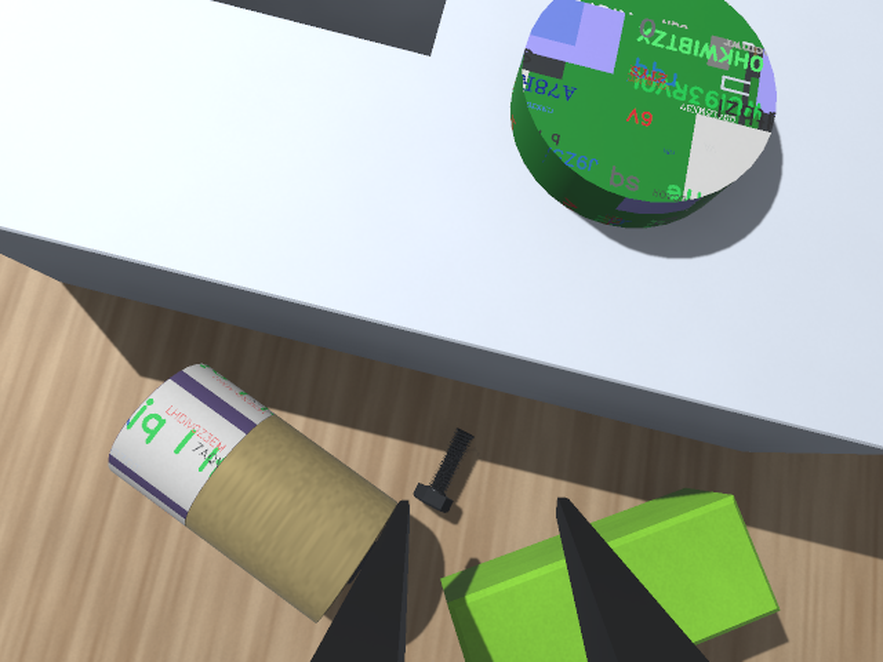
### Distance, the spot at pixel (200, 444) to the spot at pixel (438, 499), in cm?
Approximately 6.1 cm.

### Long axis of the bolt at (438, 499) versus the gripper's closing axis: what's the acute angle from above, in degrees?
Approximately 62 deg.

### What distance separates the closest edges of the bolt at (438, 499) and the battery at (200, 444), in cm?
Approximately 0.7 cm.

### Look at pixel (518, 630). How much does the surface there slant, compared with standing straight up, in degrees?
Approximately 90 deg.

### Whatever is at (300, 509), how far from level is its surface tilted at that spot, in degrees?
Approximately 15 deg.

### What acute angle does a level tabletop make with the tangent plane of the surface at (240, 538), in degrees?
Approximately 30 deg.

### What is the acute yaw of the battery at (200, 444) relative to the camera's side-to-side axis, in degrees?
Approximately 35 deg.

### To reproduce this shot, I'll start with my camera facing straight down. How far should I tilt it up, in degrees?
Approximately 12 deg.

